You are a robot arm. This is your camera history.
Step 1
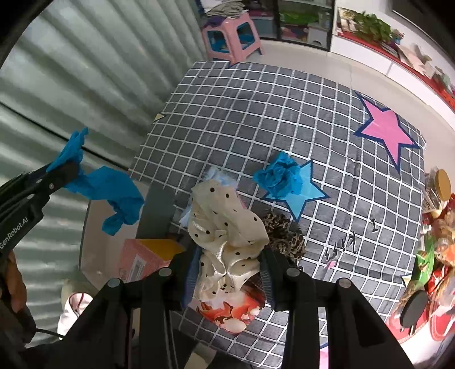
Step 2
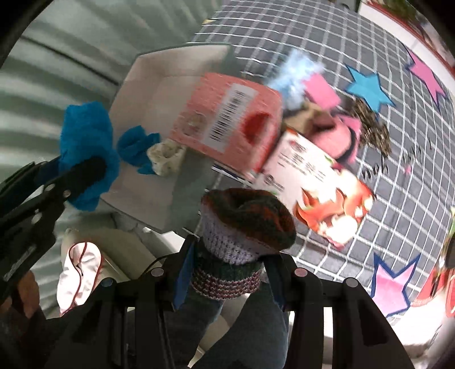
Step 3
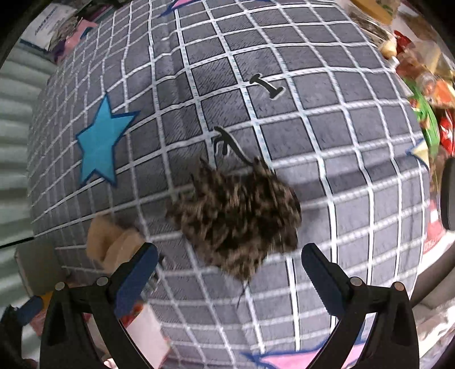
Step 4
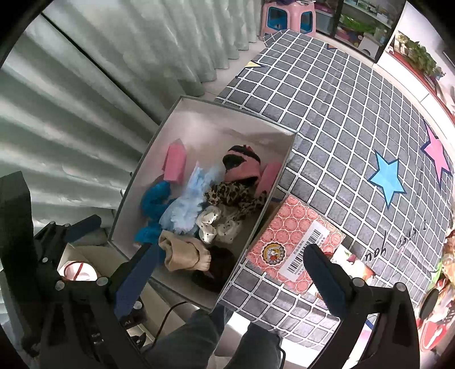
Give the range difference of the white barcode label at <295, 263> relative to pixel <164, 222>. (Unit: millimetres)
about -110 mm
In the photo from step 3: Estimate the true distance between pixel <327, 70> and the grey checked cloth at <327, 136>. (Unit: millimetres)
about 71 mm
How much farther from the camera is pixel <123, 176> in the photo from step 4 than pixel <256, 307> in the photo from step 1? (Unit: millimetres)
641 mm
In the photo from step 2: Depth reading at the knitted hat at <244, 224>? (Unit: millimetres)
about 89 mm
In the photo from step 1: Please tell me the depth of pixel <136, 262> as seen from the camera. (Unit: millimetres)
about 221 mm
